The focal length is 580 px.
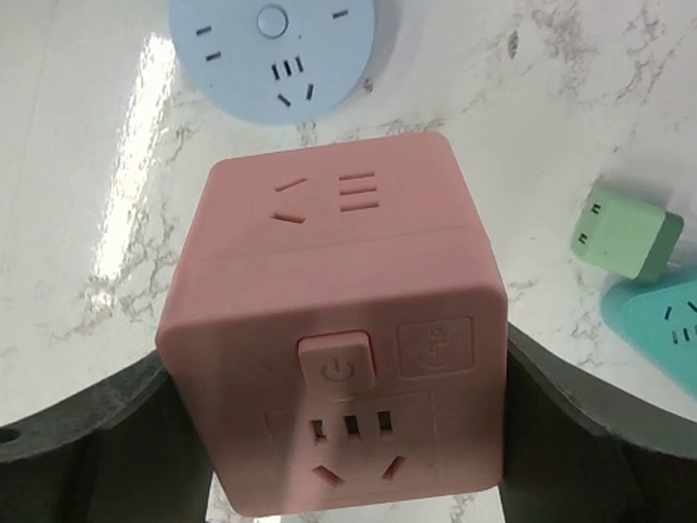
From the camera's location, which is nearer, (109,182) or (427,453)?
(427,453)

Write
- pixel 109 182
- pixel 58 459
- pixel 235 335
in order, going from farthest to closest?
1. pixel 109 182
2. pixel 235 335
3. pixel 58 459

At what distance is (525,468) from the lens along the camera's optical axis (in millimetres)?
106

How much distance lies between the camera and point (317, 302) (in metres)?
0.096

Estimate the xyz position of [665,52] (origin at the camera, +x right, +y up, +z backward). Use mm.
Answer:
(171, 113, -306)

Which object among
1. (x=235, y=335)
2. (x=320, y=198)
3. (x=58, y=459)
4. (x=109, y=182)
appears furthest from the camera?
(x=109, y=182)

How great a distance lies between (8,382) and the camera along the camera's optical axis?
37.9cm

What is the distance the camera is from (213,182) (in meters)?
0.134

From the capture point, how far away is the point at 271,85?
28.9cm

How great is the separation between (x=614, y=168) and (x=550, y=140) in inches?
1.61

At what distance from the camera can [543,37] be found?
12.03 inches

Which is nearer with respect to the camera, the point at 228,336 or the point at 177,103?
the point at 228,336

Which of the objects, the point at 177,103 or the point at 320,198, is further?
the point at 177,103

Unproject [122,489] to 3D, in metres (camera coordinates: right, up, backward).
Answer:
(-0.032, -0.032, -0.083)

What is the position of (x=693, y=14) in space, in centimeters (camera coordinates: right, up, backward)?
(18.3, 13.2, -29.9)

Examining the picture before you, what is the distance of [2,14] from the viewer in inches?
12.25

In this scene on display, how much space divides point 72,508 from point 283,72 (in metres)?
0.250

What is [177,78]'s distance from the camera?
0.318m

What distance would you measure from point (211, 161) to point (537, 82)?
0.186m

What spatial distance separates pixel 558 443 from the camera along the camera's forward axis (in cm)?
8.9

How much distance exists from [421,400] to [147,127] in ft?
0.893

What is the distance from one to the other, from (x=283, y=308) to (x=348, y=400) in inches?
0.91
